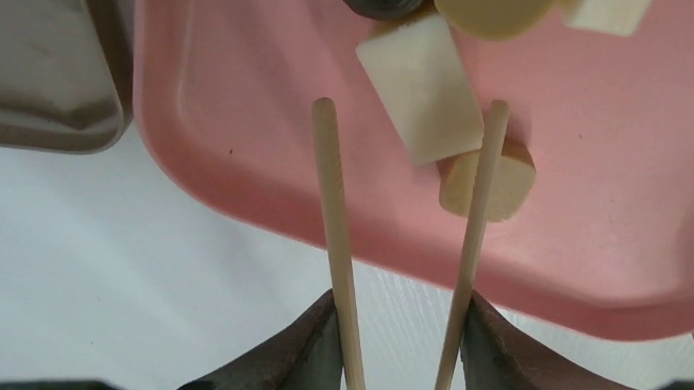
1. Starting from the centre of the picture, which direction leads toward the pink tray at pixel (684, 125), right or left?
Right
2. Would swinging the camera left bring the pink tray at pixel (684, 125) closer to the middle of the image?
No
